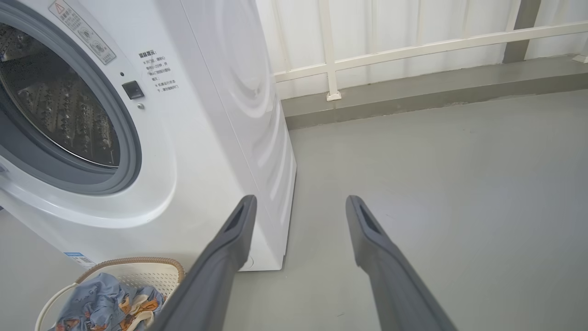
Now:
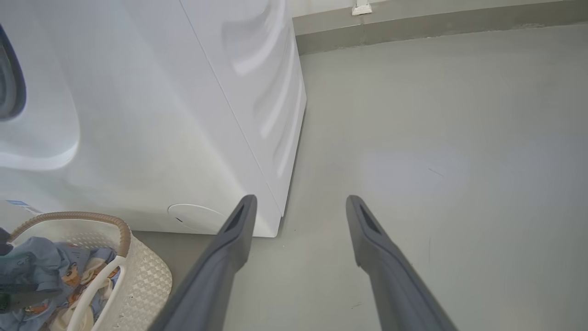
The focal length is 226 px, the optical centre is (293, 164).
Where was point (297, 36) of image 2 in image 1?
[287, 117]
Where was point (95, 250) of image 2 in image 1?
[141, 289]
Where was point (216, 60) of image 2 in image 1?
[250, 163]
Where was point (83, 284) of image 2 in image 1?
[132, 315]
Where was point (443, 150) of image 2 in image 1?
[394, 200]
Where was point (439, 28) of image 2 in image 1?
[391, 109]
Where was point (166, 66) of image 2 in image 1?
[234, 173]
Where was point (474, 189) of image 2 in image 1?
[414, 227]
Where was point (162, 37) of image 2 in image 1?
[233, 161]
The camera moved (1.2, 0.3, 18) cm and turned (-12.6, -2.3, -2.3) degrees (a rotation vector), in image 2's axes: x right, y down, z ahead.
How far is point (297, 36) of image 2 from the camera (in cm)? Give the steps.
Match in image 1: (287, 117)
Lens distortion: small
Corrected for the turn = (287, 117) rotated by (12.6, 2.3, 2.3) degrees = (299, 62)
Parallax in y = 62 - 36 = 26 px
Pixels from centre = 62 - 164 = -102 px
Depth = (focal length * move down - pixels from centre * move ahead) / parallax = (226 * 0.3 - (-102) * 18) / 26 = (67.8 - (-1836)) / 26 = 1903.8 / 26 = 73.2 cm
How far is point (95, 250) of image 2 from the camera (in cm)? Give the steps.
Match in image 1: (141, 289)
Lens distortion: too large to triangulate
Depth by eye: about 38.5 cm
